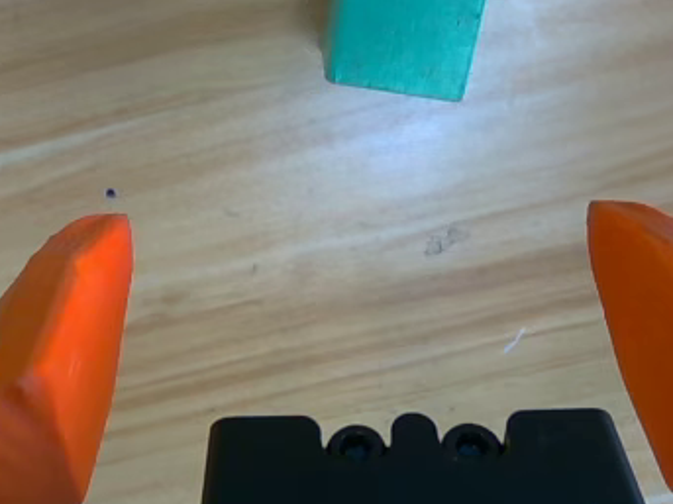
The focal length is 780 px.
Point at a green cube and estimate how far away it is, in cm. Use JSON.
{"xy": [409, 0], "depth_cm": 21.1}
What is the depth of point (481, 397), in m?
0.312
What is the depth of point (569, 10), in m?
0.254
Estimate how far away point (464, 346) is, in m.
0.302
